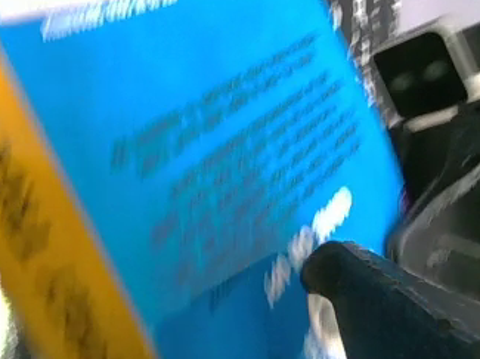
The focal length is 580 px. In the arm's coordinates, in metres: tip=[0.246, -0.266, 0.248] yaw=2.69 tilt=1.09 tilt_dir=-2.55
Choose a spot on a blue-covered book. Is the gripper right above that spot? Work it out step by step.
Blue-covered book: at (96, 42)
Where the gripper would land: (161, 258)
Offset right in the picture ≈ -0.037 m
Offset up in the picture ≈ 0.046 m
Picture right, in the arm's axes = (cos(yaw), sin(yaw)) = (cos(2.69), sin(2.69)) = (-0.900, 0.436)
Picture up, in the arm's axes = (-sin(yaw), cos(yaw)) = (-0.436, -0.900)
Move = offset right × picture right + offset up × picture up = -0.037 × (-0.900, 0.436) + 0.046 × (-0.436, -0.900) = (0.013, -0.058) m
New position = tip + move = (0.246, -0.266) + (0.013, -0.058) = (0.259, -0.324) m
Distance to move = √(0.013² + (-0.058)²) = 0.059 m
Lined up (within 0.02 m)? 0.059 ≥ 0.02, so no
